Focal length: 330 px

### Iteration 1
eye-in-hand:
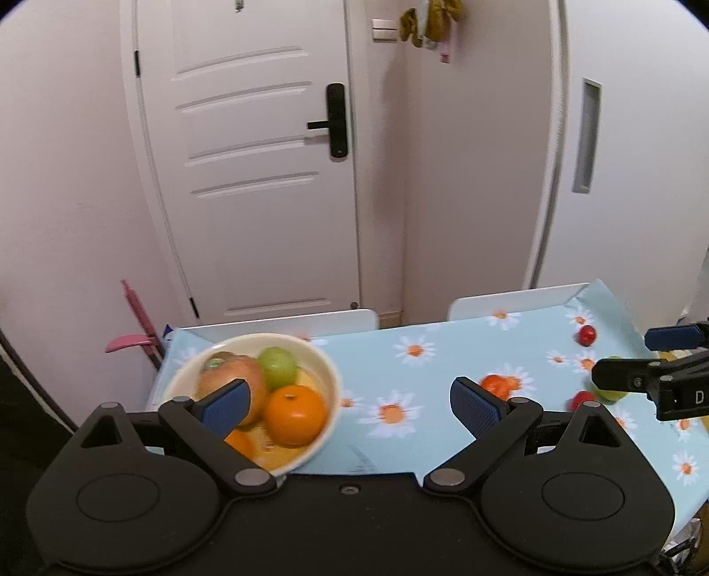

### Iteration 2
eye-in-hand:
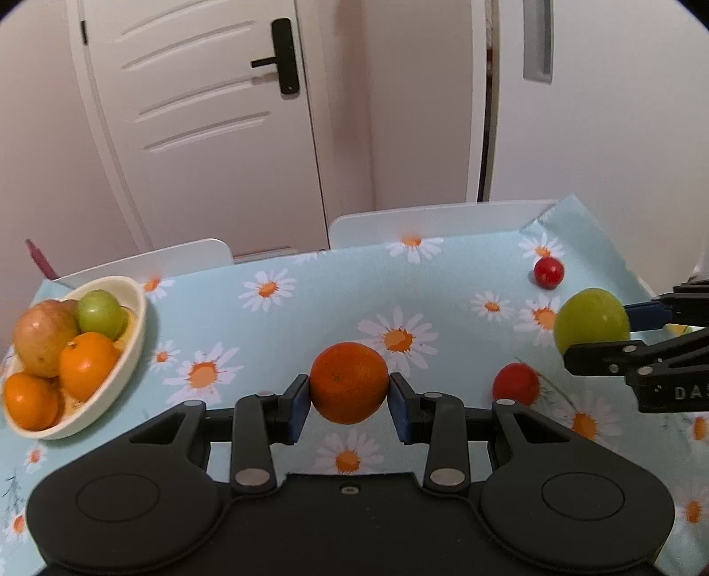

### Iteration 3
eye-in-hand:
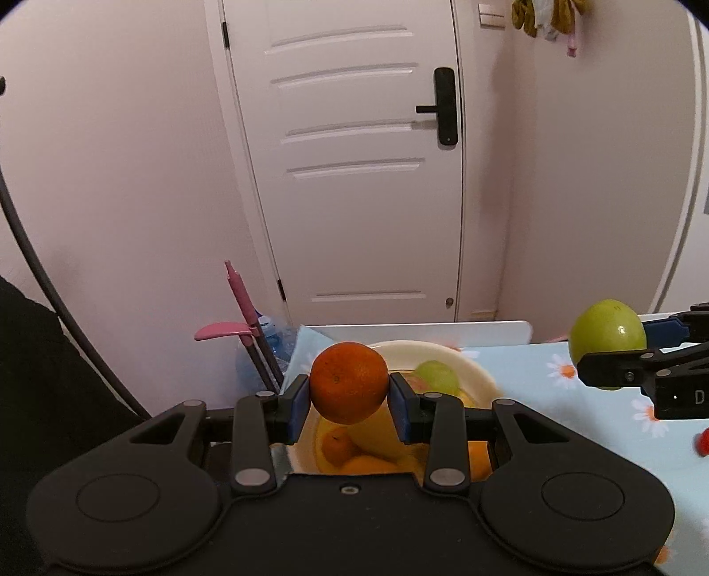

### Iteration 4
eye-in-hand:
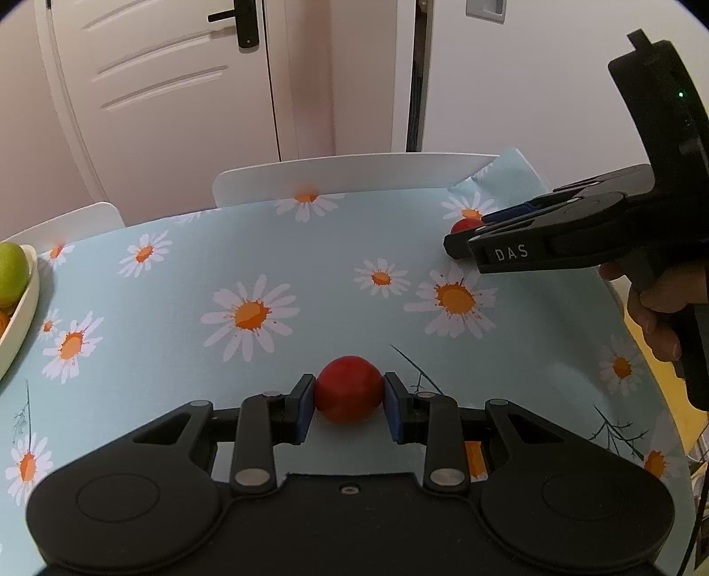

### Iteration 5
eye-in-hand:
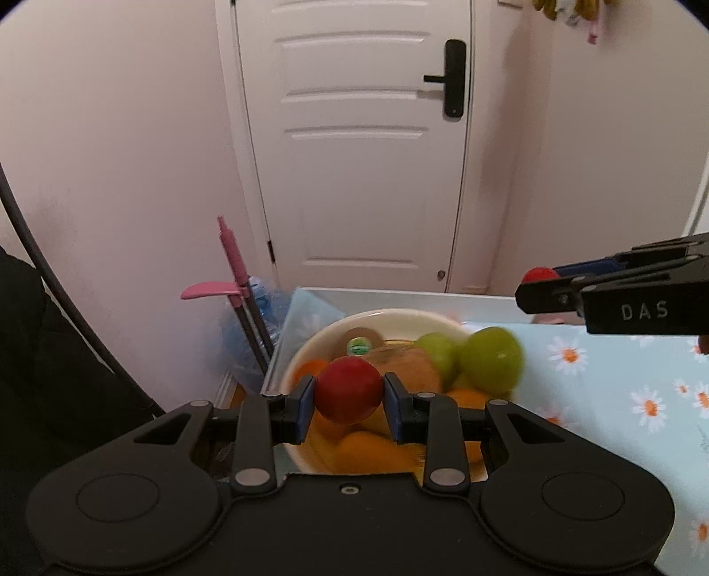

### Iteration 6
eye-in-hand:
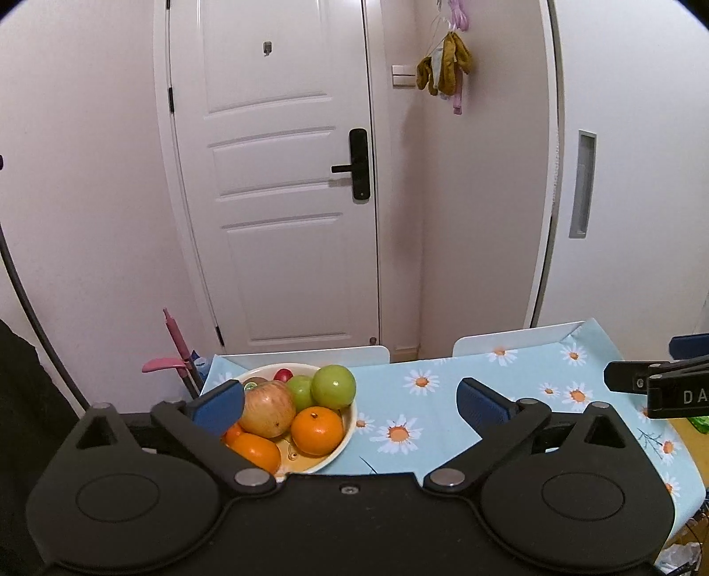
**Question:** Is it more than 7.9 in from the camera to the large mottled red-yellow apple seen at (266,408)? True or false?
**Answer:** True

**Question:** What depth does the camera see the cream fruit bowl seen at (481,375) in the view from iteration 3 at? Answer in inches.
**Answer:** The cream fruit bowl seen at (481,375) in the view from iteration 3 sits about 11.9 in away.

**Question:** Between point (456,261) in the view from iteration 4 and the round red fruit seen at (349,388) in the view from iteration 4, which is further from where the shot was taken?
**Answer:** Point (456,261) in the view from iteration 4 is the more distant one.

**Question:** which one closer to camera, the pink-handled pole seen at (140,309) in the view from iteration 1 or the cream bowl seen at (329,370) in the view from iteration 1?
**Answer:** The cream bowl is closest.

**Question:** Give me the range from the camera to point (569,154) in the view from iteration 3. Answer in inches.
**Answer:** That's 24.0 in.

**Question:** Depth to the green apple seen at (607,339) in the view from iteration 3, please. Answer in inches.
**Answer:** It's about 5.5 in away.

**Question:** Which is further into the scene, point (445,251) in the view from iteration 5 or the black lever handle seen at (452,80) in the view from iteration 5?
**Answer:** Point (445,251) in the view from iteration 5 is the more distant one.

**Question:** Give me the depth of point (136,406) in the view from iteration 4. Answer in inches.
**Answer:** Around 6.4 in.

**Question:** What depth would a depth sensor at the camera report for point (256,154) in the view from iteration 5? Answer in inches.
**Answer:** It's roughly 43.5 in from the lens.

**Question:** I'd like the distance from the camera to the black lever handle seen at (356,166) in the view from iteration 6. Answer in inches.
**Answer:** It's 45.8 in away.

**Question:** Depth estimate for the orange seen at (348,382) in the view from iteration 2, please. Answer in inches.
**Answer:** Approximately 5.0 in.

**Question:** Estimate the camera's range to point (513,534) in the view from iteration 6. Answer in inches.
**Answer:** It's 1.6 in away.

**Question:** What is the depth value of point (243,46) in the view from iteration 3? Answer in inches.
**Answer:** It's roughly 32.9 in from the lens.

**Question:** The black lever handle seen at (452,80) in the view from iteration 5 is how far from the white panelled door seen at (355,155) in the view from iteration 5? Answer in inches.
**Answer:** Looks like 17.3 in.

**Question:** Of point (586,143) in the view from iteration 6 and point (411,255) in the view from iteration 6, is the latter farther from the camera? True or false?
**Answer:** True

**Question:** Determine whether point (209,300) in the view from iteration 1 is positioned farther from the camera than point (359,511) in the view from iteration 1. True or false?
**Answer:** True

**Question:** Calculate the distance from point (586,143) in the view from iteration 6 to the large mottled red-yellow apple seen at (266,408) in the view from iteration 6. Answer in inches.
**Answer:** Estimated: 25.5 in.

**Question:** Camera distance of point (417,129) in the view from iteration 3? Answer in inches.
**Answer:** Depth: 38.9 in.

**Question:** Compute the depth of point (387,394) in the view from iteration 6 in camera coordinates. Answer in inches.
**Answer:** Estimated at 18.2 in.

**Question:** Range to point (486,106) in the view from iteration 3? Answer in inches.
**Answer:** 35.3 in, roughly.

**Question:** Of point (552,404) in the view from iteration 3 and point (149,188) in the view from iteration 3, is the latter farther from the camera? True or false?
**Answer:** True

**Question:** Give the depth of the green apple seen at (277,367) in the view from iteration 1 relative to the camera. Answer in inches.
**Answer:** Roughly 13.4 in.

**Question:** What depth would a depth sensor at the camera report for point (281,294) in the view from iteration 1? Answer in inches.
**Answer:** Looks like 56.6 in.

